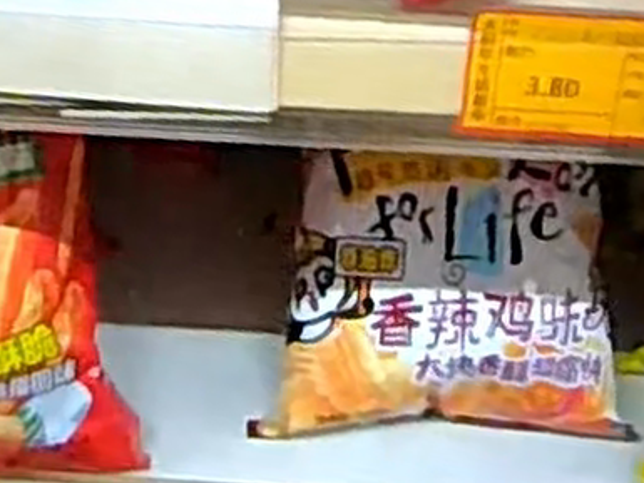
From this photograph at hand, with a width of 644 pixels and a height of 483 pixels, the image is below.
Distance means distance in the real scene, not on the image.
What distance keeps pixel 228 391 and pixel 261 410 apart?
19mm

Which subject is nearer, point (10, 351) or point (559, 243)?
point (10, 351)

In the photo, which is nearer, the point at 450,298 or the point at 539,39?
the point at 539,39

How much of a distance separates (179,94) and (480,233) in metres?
0.192

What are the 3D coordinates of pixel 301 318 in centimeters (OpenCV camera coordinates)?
(-0.9, 3.4, 53.0)

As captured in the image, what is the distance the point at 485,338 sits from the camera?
0.515m

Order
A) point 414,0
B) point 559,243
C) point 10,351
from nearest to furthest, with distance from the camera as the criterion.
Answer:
point 414,0
point 10,351
point 559,243

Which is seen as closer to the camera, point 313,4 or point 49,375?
point 313,4

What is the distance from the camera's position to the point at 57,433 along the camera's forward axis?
1.617ft

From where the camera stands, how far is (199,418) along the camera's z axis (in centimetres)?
55.4

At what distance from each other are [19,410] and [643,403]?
289 millimetres

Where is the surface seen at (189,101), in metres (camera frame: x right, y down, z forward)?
(-0.040, -0.042, 0.367)

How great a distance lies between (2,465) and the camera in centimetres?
50.0

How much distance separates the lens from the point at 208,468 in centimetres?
52.8

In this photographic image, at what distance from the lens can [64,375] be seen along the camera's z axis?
486 mm

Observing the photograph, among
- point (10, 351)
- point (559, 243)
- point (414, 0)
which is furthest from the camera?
point (559, 243)

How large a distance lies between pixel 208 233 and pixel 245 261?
0.097ft

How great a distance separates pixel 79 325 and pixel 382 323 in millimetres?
126

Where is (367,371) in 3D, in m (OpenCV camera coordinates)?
(0.019, 0.056, 0.518)

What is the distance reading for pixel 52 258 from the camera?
47.1cm

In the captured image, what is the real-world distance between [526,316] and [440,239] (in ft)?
0.161

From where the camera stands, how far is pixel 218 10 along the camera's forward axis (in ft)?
1.155

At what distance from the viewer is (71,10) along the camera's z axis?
1.156 ft
